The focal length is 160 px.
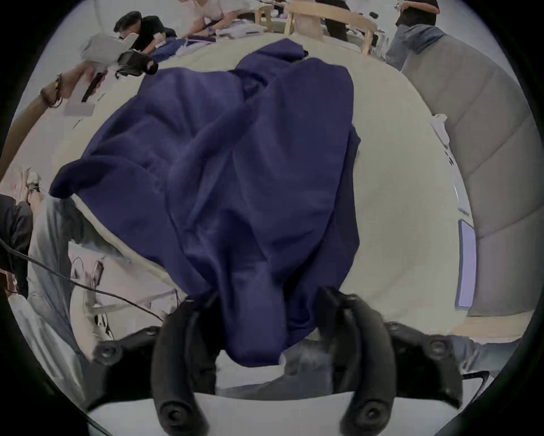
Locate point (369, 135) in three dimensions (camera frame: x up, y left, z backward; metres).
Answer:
(0.130, -0.154, -0.203)

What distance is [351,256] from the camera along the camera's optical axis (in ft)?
0.477

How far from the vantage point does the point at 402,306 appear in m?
0.129

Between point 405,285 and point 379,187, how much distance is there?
12.6 centimetres

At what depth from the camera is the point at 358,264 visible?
146 mm

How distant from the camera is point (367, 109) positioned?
22.8 centimetres

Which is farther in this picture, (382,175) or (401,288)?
(382,175)

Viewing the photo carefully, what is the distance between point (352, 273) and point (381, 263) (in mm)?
39

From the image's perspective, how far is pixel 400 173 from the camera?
0.184m

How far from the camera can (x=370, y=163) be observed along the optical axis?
7.31 inches

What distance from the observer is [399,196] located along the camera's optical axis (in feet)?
0.564

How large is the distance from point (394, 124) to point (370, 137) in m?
0.110

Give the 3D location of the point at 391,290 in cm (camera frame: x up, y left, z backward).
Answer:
(-8.0, -13.3, -13.6)

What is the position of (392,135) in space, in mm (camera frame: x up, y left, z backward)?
(147, -214, -209)

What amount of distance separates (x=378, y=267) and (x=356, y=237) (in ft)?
0.143

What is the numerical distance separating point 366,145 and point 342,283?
0.193 meters

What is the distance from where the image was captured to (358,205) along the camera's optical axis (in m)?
0.165

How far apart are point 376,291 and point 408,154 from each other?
233 mm

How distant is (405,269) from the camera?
14.2 centimetres
